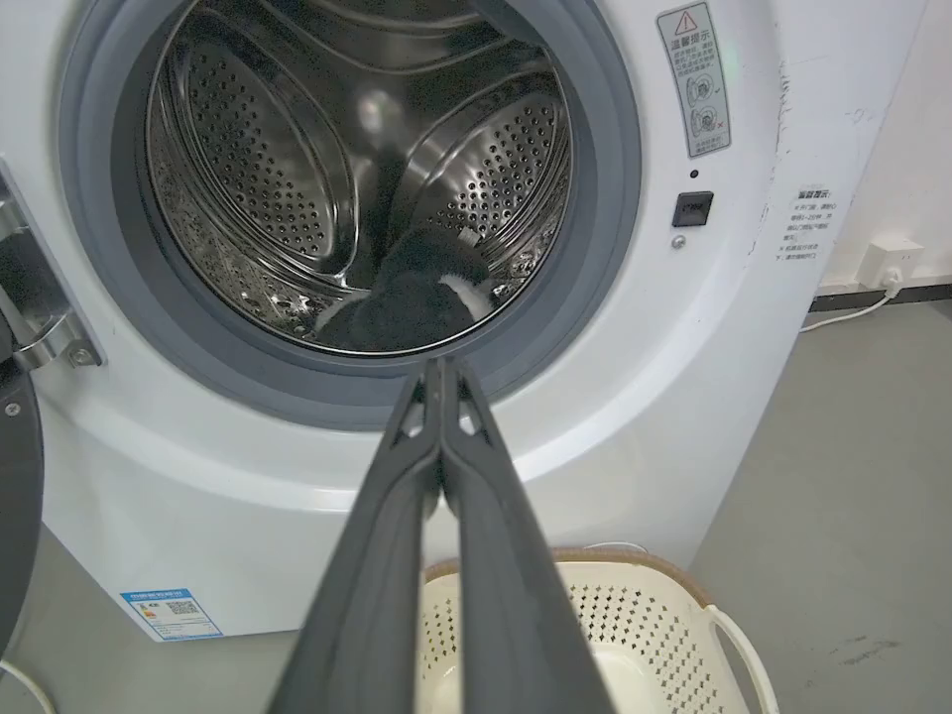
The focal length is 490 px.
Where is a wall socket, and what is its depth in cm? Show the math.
Location: (895, 251)
Opposite edges: (878, 289), (900, 237)
Size in the image = √((900 − 878)² + (289 − 237)²) = 56 px
Physical size ≈ 10.9 cm
Depth = focal length × physical size ÷ size in the image = 490 × 10.9 ÷ 56 = 95.4 cm
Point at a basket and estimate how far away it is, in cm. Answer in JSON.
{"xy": [649, 616], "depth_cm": 47.9}
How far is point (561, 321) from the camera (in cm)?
34.5
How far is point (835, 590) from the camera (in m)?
0.567
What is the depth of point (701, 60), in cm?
25.3
